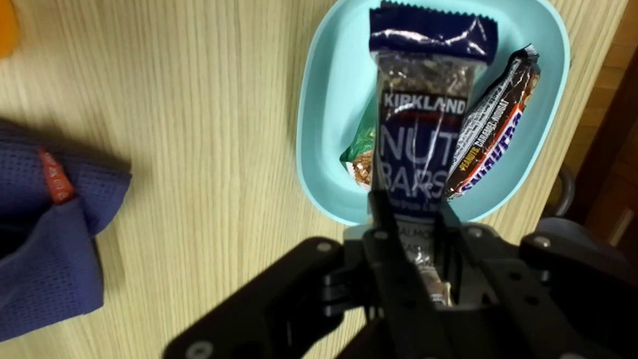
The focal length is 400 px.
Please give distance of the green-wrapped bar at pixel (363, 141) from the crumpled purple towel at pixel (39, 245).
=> About 9in apart.
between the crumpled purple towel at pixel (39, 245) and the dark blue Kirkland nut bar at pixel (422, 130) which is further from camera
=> That's the crumpled purple towel.
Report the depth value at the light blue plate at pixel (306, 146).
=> Maybe 11in.
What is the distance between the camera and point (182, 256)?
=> That's 14in.
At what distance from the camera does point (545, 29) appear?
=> Roughly 10in.
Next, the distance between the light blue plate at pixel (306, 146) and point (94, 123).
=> That's roughly 6in.
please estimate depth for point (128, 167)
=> 12in from the camera.
